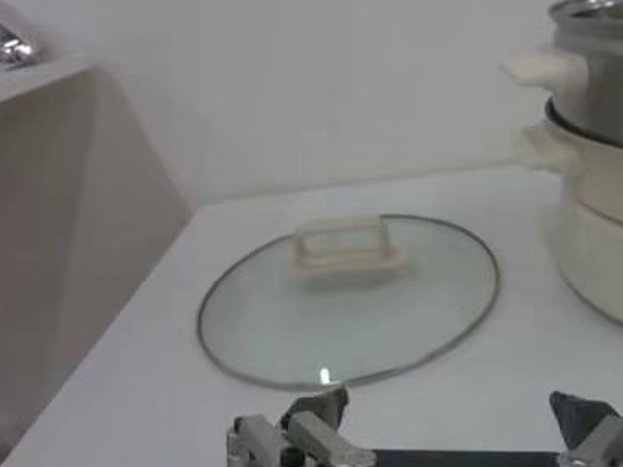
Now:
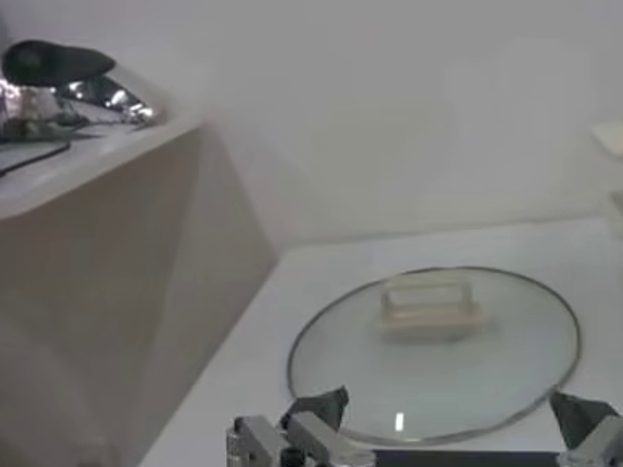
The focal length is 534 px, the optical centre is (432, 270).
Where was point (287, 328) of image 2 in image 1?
[197, 283]
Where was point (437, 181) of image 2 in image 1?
[356, 130]
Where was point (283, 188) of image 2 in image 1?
[191, 138]
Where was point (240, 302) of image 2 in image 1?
[151, 264]
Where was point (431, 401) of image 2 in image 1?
[348, 345]
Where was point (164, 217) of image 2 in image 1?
[57, 172]
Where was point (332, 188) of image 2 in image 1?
[245, 138]
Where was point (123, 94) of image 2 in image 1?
out of view
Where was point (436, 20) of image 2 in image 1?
out of view
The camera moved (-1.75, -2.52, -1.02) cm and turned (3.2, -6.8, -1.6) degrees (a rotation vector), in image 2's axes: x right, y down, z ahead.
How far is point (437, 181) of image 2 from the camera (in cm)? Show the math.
Same point in image 1: (356, 130)
Lens distortion: small
Corrected for the turn = (356, 130) rotated by (-3.2, 6.8, 1.6) degrees = (424, 161)
Parallax in y = 161 - 181 = -20 px
Pixels from centre = 161 - 270 = -109 px
Depth = (focal length · move down - pixels from centre · move ahead) / parallax = (534 · (-2.52) - (-109) · (-1.02)) / (-20) = (-1345.68 - 111.18) / (-20) = -1456.86 / (-20) = 72.8 cm
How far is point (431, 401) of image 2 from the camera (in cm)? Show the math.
Same point in image 1: (348, 345)
Lens distortion: small
Corrected for the turn = (348, 345) rotated by (-3.2, 6.8, 1.6) degrees = (409, 373)
Parallax in y = 373 - 401 = -28 px
Pixels from centre = 373 - 270 = 103 px
Depth = (focal length · move down - pixels from centre · move ahead) / parallax = (534 · (-2.52) - 103 · (-1.02)) / (-28) = (-1345.68 - (-105.06)) / (-28) = -1240.62 / (-28) = 44.3 cm
